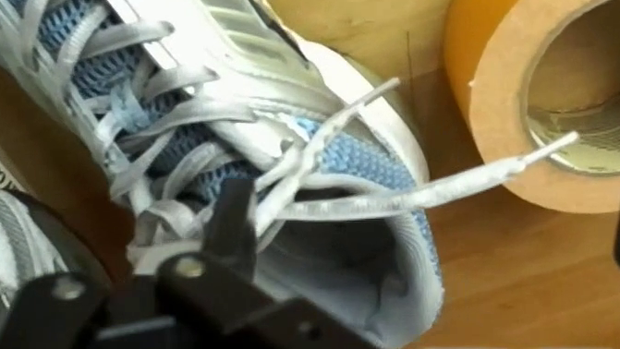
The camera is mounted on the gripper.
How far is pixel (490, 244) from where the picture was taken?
about 35.6 cm
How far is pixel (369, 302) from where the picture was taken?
about 23.1 cm
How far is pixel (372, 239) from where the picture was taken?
about 22.0 cm
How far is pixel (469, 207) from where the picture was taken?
about 34.0 cm
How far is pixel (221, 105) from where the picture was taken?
about 17.9 cm
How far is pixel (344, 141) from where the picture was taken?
about 20.1 cm
